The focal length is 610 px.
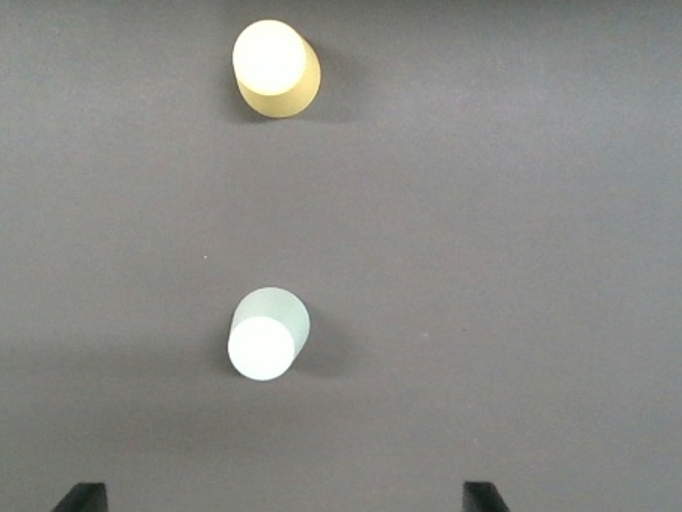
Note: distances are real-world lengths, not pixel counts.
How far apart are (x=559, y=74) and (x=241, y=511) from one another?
529mm

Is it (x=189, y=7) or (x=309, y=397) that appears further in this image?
(x=309, y=397)

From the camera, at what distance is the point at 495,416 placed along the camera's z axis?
23.75 inches

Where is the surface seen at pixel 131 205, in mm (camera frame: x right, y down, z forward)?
(-200, -48, 572)

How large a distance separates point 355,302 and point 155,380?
0.217m

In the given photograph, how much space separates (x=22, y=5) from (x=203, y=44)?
0.169 meters

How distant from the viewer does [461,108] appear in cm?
56.3

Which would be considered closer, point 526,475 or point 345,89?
point 345,89

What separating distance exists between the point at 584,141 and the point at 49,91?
497 mm

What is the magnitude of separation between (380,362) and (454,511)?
0.179 m

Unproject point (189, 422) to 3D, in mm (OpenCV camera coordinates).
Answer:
(-155, 170, 602)

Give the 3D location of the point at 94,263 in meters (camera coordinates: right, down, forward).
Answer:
(-0.241, 0.007, 0.579)

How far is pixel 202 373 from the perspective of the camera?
0.595m

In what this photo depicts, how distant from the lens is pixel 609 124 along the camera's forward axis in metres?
0.567

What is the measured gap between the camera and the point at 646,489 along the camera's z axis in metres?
0.615

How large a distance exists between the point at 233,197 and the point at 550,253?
11.99 inches

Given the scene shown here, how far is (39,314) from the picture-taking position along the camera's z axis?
23.06 inches

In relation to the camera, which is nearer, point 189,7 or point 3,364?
point 189,7

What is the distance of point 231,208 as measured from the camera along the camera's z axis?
0.573 m

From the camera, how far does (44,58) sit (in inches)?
21.78

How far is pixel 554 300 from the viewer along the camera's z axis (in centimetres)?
58.8
